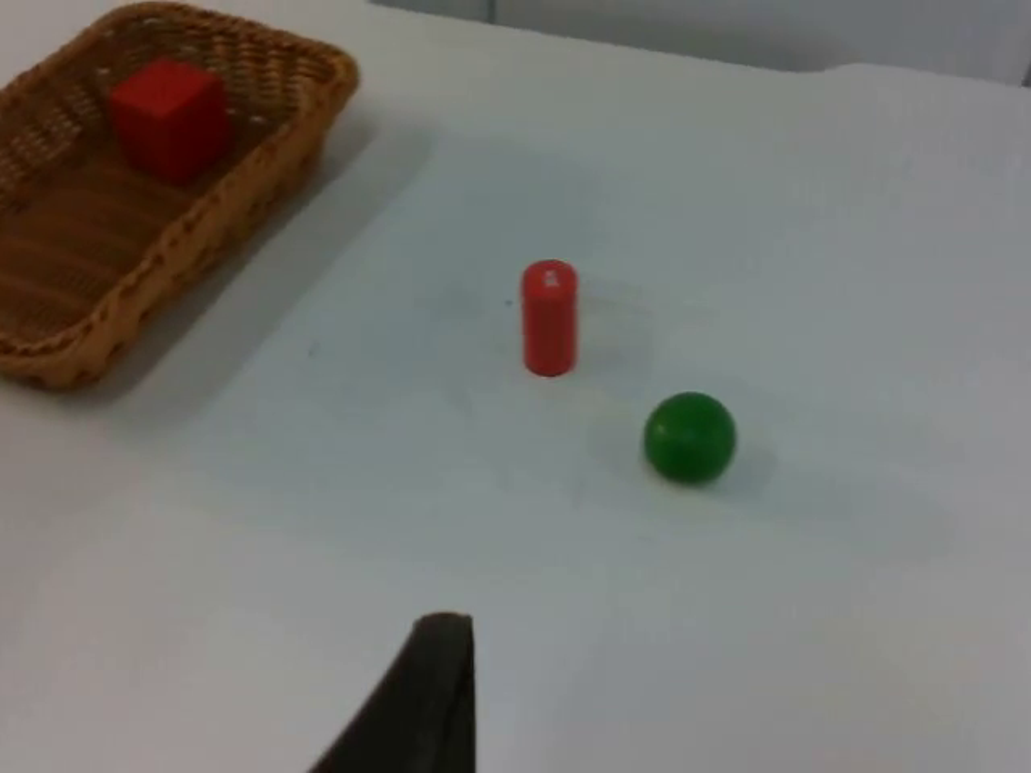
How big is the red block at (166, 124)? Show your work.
Physical size ≈ 7.3 cm
Edges: (125, 152), (223, 87)
Apparent size = sqrt((223 - 125)^2 + (152 - 87)^2) = 118 px
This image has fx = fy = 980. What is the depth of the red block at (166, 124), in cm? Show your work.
Depth = focal length * physical size / apparent size = 980 * 7.3 / 118 = 60.6 cm
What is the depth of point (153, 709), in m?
0.41
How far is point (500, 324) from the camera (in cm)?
55.2
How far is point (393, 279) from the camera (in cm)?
57.8
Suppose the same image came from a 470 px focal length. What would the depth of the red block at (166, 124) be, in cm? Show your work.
Depth = focal length * physical size / apparent size = 470 * 7.3 / 118 = 29.1 cm
